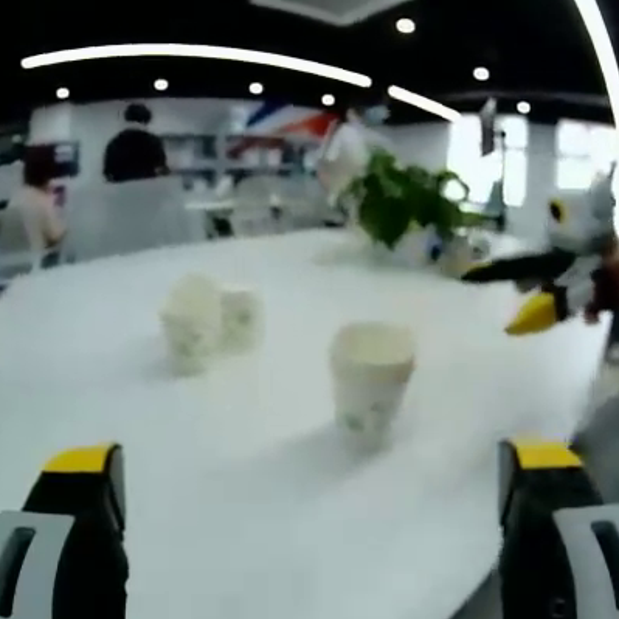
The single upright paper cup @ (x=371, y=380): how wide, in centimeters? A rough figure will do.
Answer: My estimate is 6 cm.
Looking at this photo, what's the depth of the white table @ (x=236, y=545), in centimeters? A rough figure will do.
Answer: About 18 cm from the camera.
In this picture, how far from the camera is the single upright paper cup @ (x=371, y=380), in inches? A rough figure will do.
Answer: It's about 9 in away.
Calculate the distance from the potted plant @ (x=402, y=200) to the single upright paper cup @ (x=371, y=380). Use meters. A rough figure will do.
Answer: Around 0.63 m.
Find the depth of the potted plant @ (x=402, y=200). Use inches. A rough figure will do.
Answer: Approximately 30 in.
